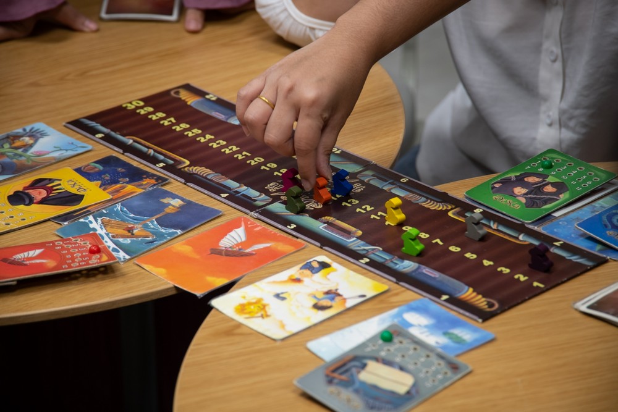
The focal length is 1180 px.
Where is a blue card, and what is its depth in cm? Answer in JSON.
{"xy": [414, 323], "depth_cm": 75.2}
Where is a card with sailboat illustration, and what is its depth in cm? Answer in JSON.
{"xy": [219, 256], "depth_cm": 82.6}
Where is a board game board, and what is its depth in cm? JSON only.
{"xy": [344, 221], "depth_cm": 85.5}
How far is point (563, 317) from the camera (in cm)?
75.4
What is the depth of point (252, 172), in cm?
93.0
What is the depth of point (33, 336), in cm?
112.7
